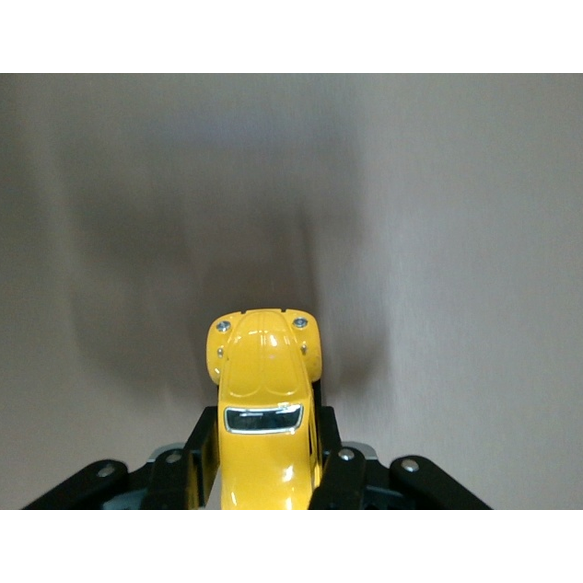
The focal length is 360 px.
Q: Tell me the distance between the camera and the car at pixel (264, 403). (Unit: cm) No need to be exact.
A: 12
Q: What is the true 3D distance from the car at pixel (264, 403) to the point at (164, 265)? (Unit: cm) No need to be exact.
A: 7
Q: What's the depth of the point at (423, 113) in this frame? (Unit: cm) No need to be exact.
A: 14
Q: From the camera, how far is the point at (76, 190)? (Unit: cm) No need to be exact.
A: 15
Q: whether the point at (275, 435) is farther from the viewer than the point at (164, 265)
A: No.
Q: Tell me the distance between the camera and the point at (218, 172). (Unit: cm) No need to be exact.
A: 15
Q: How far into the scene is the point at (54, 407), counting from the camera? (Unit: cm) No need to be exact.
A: 16
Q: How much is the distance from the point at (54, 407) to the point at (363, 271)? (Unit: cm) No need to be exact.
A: 15
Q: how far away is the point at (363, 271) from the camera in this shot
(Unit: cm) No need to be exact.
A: 15
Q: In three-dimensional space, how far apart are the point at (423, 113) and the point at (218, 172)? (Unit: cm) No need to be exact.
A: 9
